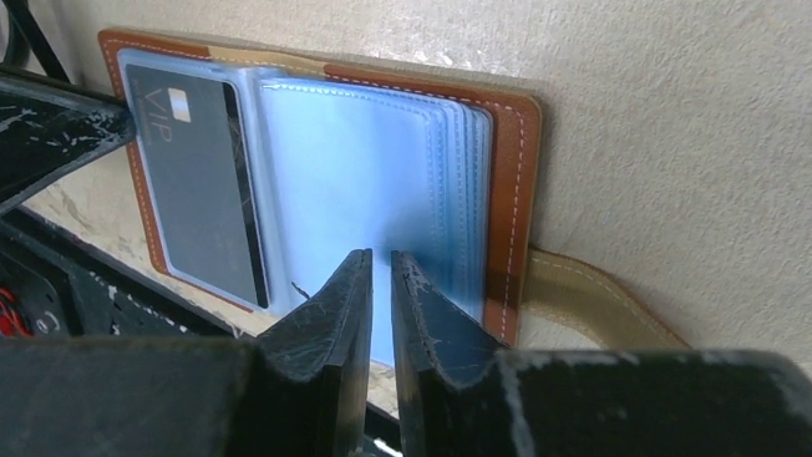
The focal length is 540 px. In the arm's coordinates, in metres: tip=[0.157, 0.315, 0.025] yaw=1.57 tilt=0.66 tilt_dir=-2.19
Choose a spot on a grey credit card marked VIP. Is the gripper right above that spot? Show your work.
Grey credit card marked VIP: at (183, 107)
Where the gripper would land: (409, 240)
Gap right in the image ≈ -0.077 m
Gap up in the image ≈ 0.032 m
Image right, in the arm's axes = (cos(yaw), sin(yaw)) = (cos(1.57), sin(1.57)) = (0.001, 1.000)
Image up, in the arm's axes = (-sin(yaw), cos(yaw)) = (-1.000, 0.001)
Move = gap right × image right + gap up × image up = -0.077 × (0.001, 1.000) + 0.032 × (-1.000, 0.001) = (-0.032, -0.077) m
Target = tip + move = (0.157, 0.315) + (-0.032, -0.077) = (0.125, 0.238) m
Length of the move = √((-0.032)² + (-0.077)²) = 0.083 m
Lined up (within 0.02 m)? 0.083 ≥ 0.02, so no
